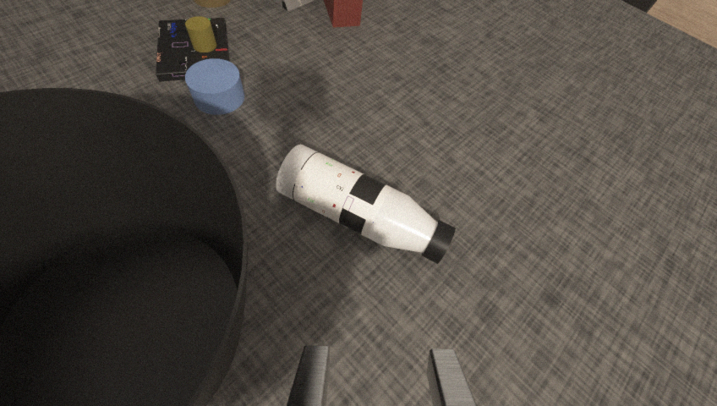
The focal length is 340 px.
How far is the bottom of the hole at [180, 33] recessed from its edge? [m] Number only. 0.003
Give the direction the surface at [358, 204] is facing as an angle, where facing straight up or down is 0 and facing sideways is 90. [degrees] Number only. 33
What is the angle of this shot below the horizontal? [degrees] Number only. 59
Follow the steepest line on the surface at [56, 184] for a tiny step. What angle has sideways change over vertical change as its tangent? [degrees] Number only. 12
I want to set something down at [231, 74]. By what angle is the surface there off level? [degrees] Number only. 0
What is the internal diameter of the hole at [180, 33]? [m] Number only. 0.014
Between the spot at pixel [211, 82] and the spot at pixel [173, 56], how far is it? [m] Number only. 0.076
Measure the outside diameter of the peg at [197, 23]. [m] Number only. 0.024
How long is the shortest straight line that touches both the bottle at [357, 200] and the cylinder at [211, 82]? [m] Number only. 0.096
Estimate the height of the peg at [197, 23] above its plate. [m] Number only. 0.024
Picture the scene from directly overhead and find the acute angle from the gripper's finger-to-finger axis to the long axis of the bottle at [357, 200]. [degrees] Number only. 26
